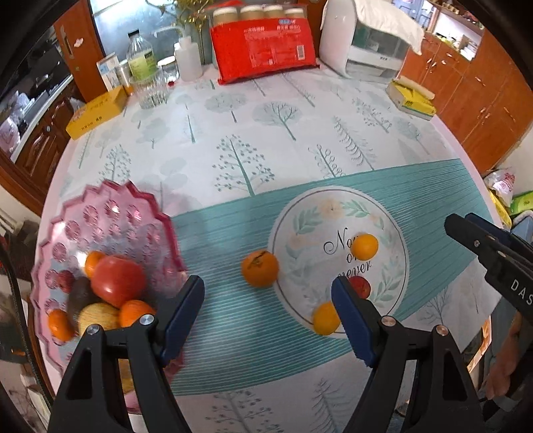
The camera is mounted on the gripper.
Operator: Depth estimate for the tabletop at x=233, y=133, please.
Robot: 32.1 centimetres
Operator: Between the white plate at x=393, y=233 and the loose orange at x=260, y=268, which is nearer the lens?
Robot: the loose orange
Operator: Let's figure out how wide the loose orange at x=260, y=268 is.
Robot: 3.9 centimetres
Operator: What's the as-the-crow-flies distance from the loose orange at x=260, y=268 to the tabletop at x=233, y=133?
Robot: 23.9 centimetres
